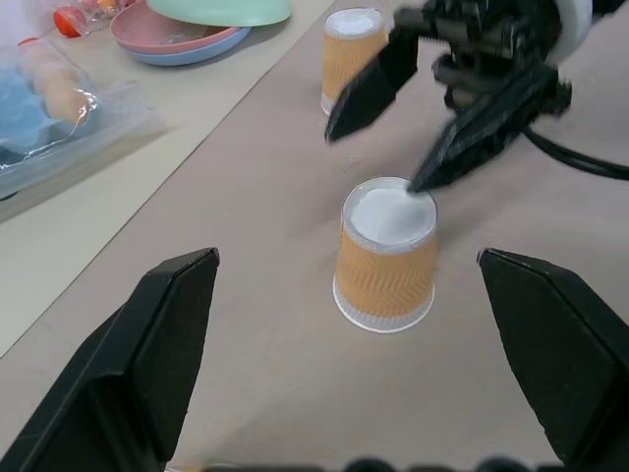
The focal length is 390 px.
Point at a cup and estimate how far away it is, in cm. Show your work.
Location: (383, 285)
Opposite edges: (339, 250), (436, 260)
Size in the image = sqrt((436 - 339)^2 + (260 - 250)^2) = 98 px
Real size ≈ 5.4 cm
Depth = focal length * real size / size in the image = 390 * 5.4 / 98 = 21.5 cm
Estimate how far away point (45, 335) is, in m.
0.272
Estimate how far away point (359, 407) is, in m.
0.221
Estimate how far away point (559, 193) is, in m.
0.297
